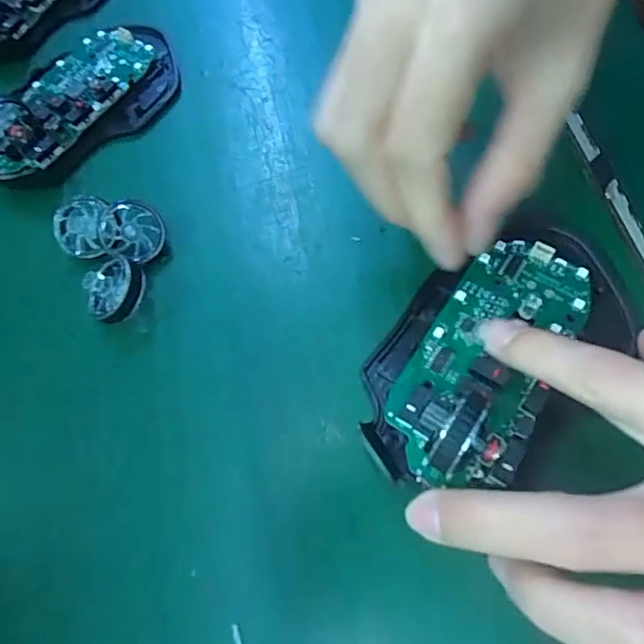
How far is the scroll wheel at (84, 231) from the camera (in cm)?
22.2
